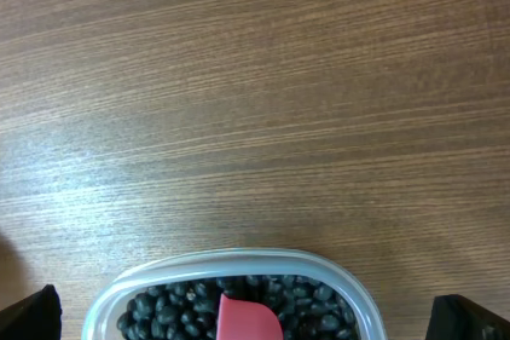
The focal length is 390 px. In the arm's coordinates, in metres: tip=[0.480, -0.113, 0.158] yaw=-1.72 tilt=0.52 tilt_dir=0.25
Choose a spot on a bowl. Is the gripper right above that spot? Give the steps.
Bowl: at (239, 260)
Going straight down, the gripper lands at: (295, 250)
Offset right in the image ≈ -0.028 m
Offset up in the image ≈ -0.007 m
Image right, in the arm's axes = (cos(yaw), sin(yaw)) = (cos(-1.72), sin(-1.72)) = (-0.149, -0.989)
Image up, in the arm's axes = (-sin(yaw), cos(yaw)) = (0.989, -0.149)
Move = offset right × image right + offset up × image up = -0.028 × (-0.149, -0.989) + (-0.007) × (0.989, -0.149) = (-0.003, 0.029) m
New position = tip + move = (0.480, -0.113) + (-0.003, 0.029) = (0.477, -0.084) m
Length of the move = √((-0.003)² + 0.029²) = 0.029 m
Lined up (within 0.02 m)? 0.029 ≥ 0.02, so no
